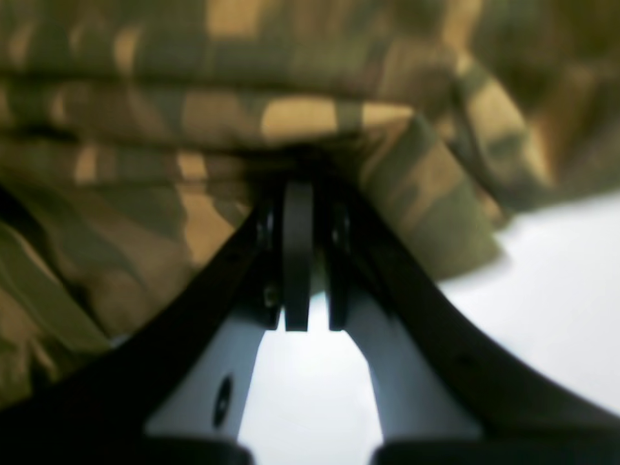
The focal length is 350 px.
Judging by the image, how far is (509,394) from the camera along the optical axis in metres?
0.050

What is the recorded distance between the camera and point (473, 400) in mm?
48

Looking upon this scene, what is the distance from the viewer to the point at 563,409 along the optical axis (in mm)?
48

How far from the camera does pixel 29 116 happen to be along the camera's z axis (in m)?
0.106

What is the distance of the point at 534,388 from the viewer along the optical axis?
0.167 feet

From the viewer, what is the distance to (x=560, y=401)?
0.049 metres

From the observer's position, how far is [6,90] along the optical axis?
4.16 inches

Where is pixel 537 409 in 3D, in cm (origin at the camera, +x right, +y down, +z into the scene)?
(3.1, 2.4, 4.8)

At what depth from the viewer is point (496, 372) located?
5.3 cm

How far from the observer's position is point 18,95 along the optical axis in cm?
10.6
